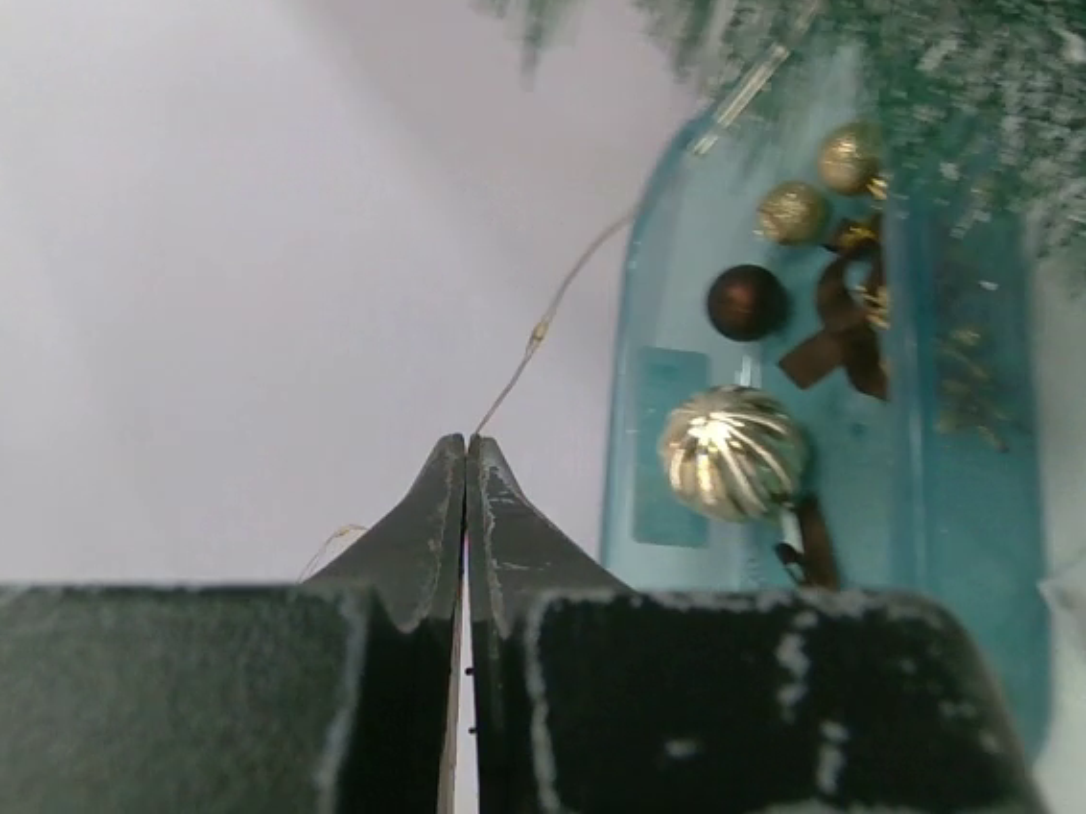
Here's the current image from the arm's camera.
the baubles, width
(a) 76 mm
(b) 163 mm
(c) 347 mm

(a)

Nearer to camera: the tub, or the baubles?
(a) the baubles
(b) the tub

(b)

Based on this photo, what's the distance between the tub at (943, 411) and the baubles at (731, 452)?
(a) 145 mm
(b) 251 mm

(a)

